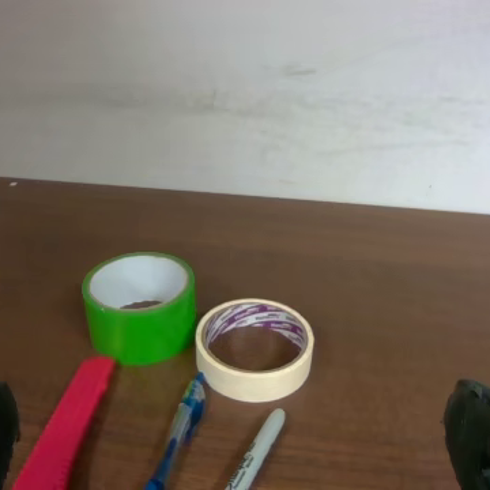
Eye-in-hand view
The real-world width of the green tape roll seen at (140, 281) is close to 3.3 in.
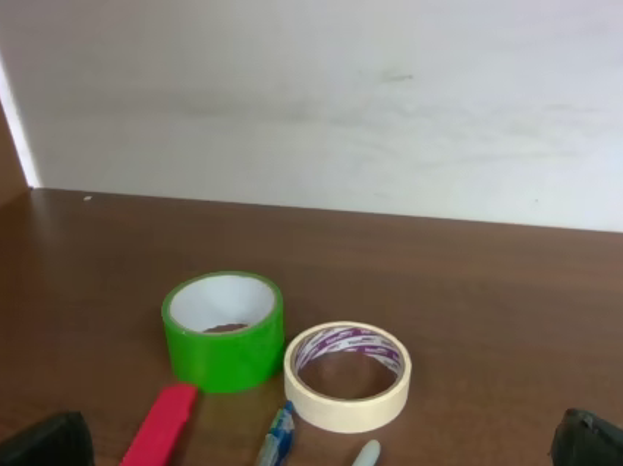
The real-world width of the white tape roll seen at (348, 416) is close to 3.3 in.
